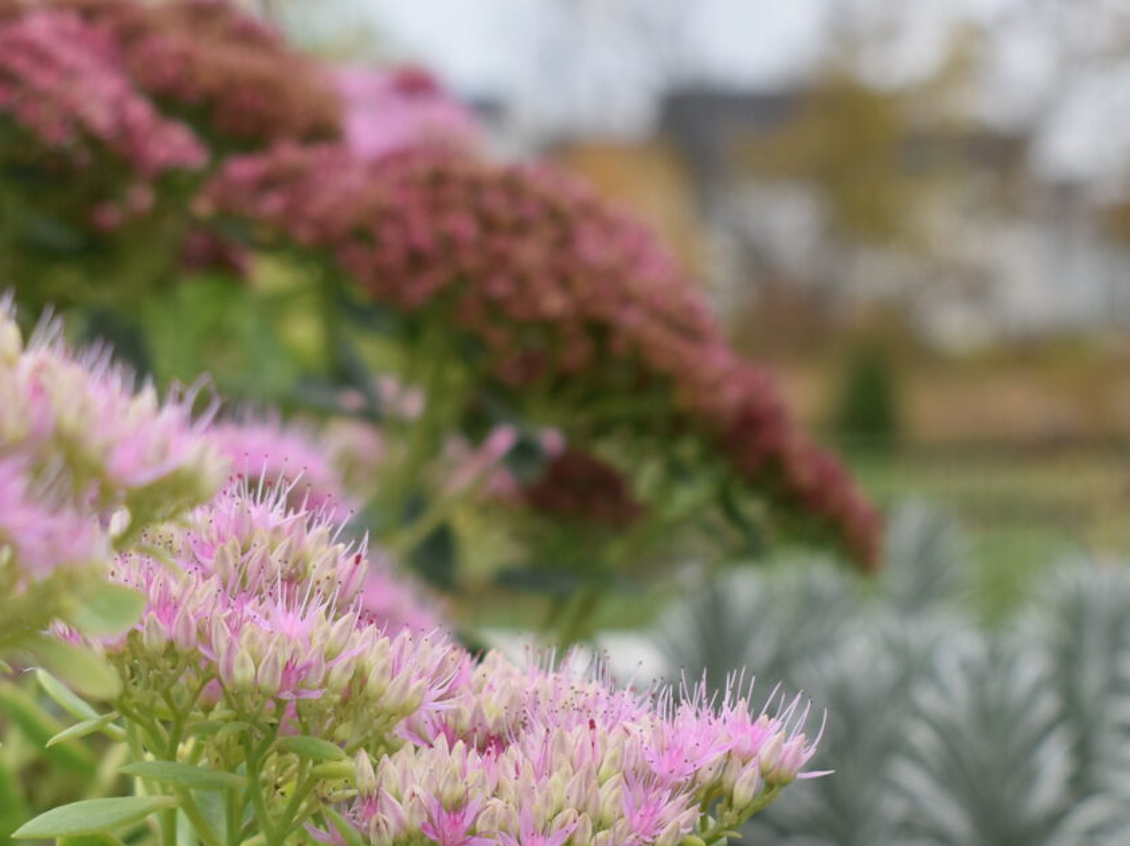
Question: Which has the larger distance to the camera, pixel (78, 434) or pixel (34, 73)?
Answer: pixel (34, 73)

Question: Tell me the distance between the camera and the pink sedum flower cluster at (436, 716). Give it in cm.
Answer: 41.6

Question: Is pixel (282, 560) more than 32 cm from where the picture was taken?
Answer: Yes

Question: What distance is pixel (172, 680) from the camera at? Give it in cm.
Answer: 41.2

